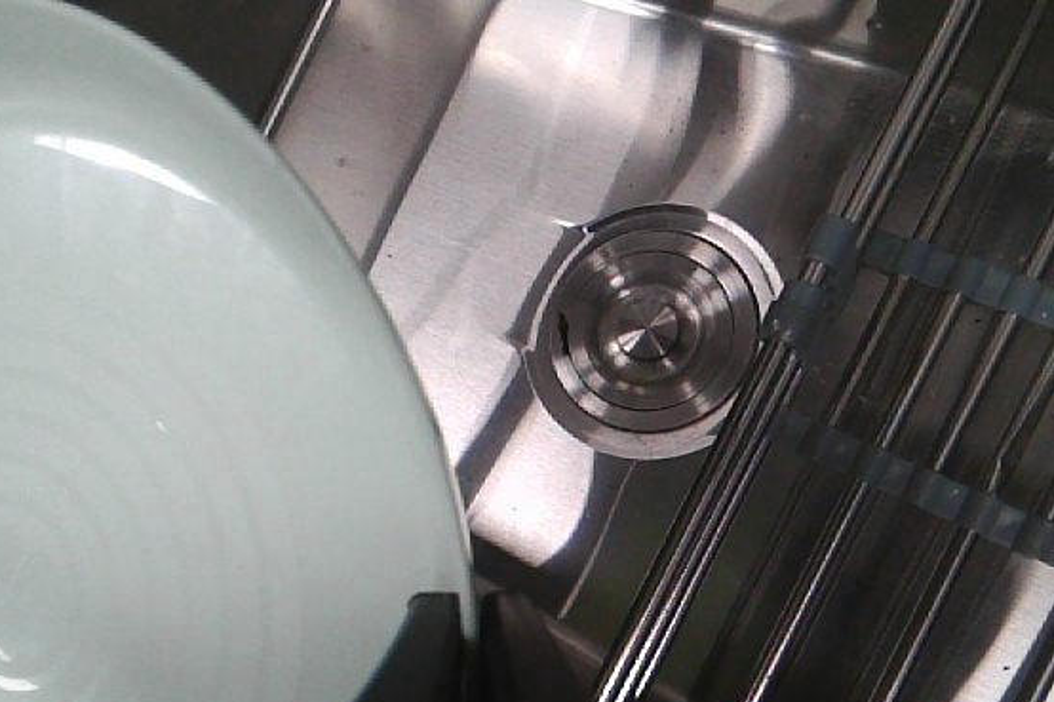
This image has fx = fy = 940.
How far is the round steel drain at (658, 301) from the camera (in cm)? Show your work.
True span ≈ 13.9 cm
Endpoints: (593, 445), (701, 210)
Span in pixels = sqrt((701 - 593)^2 + (445 - 210)^2) = 259 px
Depth = focal length * true span / span in pixels = 940 * 13.9 / 259 = 50.4 cm
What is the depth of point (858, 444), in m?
0.323
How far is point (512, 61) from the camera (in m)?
0.552
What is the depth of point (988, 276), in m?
0.318
